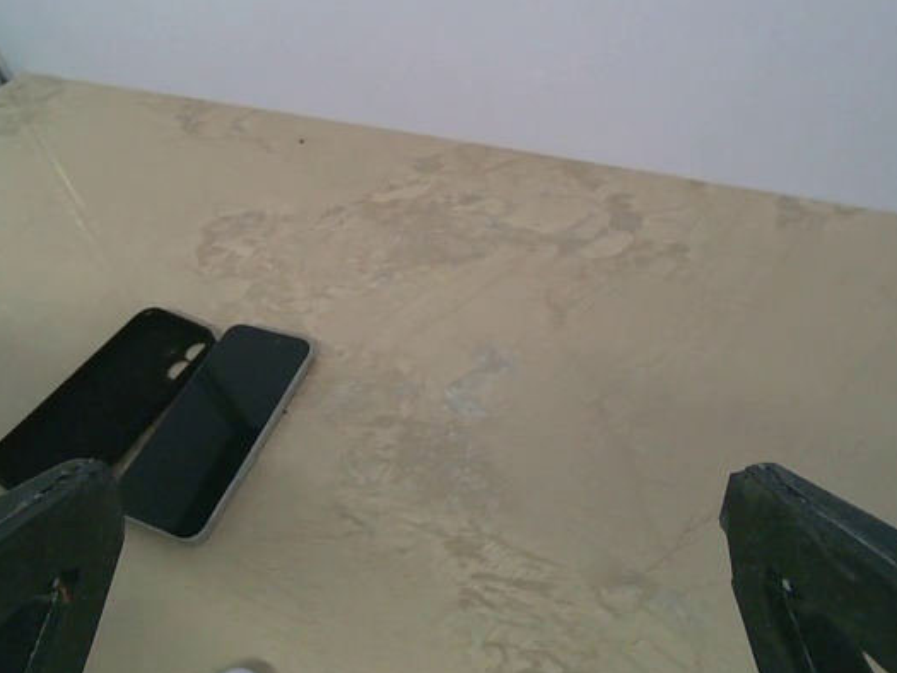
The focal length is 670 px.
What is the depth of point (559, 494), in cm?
36.7
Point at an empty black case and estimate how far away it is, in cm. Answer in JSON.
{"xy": [101, 393], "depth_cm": 45.1}
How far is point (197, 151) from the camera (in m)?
0.665
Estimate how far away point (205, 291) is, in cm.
51.9
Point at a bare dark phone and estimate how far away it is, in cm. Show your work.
Position in the image: (212, 426)
Edge pixels: (150, 525), (278, 333)
Size in pixels = sqrt((278 - 150)^2 + (525 - 333)^2) = 231 px
Real size ≈ 14.2 cm
Depth = focal length * real size / size in pixels = 670 * 14.2 / 231 = 41.2 cm
